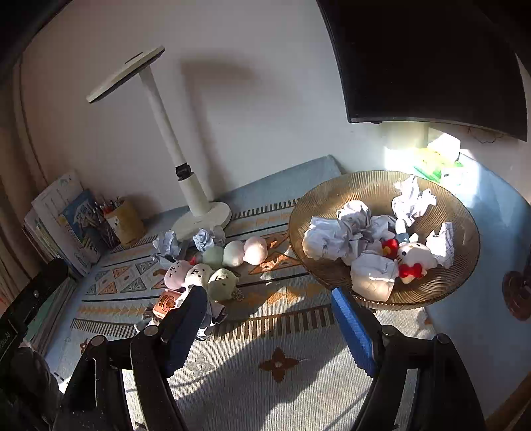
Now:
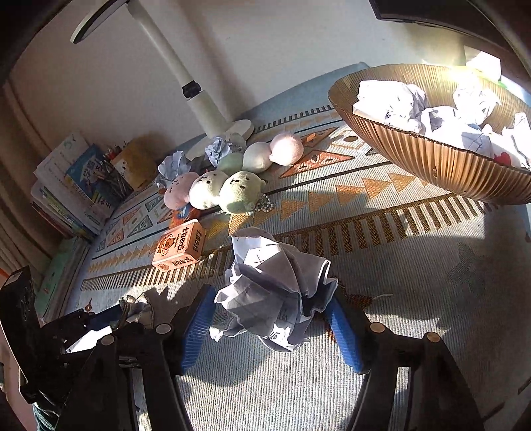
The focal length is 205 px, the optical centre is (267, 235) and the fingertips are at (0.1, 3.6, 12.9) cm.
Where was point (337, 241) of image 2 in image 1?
[282, 326]
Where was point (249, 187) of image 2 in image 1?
[228, 285]
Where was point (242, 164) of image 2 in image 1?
[222, 259]
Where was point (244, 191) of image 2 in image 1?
[224, 287]
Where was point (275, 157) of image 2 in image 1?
[247, 258]
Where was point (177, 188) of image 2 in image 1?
[175, 275]
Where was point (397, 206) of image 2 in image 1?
[324, 305]
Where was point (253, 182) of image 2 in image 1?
[230, 280]
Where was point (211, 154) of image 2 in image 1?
[198, 243]
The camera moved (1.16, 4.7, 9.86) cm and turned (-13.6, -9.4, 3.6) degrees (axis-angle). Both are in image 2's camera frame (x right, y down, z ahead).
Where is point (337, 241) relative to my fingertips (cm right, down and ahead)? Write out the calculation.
Match in image 1: (282, 326)
Lens distortion: too large to triangulate
Depth ≈ 14.1 cm
Right of the camera ≈ 5.0 cm
Down from the camera ≈ 0.4 cm
Offset = (right, down, depth) - fingertips = (5.0, 0.4, 14.1) - (0.1, 3.6, 12.9) = (4.9, -3.2, 1.2) cm
If I closed now, would that point be between the fingertips? no
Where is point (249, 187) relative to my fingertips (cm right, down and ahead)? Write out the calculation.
Match in image 1: (228, 285)
Lens distortion: too large to triangulate
Depth ≈ 18.5 cm
Right of the camera = (x - centre x) · depth / focal length = (249 - 267) · 18.5 / 205 = -1.6 cm
Down from the camera = (y - centre y) · depth / focal length = (187 - 235) · 18.5 / 205 = -4.3 cm
Offset = (right, down, depth) - fingertips = (-1.6, -4.3, 18.5) - (0.1, 3.6, 12.9) = (-1.7, -7.9, 5.6) cm
If I closed now, would that point be between the fingertips? no
